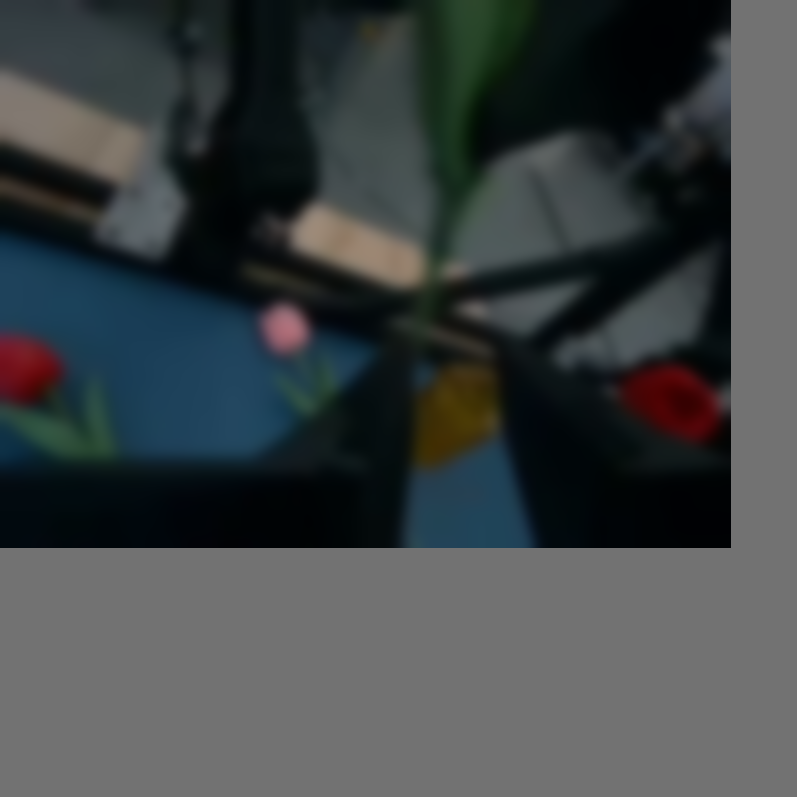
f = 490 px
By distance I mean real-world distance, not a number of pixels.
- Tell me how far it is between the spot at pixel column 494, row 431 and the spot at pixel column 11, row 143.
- around 465 millimetres
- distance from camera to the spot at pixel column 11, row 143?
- around 431 millimetres
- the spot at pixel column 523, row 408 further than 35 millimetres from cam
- yes
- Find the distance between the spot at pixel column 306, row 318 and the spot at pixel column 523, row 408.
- around 404 millimetres
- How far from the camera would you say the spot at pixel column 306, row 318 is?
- around 480 millimetres
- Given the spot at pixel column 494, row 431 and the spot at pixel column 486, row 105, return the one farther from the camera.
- the spot at pixel column 494, row 431
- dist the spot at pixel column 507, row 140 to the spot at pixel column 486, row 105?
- around 13 millimetres
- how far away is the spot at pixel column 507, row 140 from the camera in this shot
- around 103 millimetres
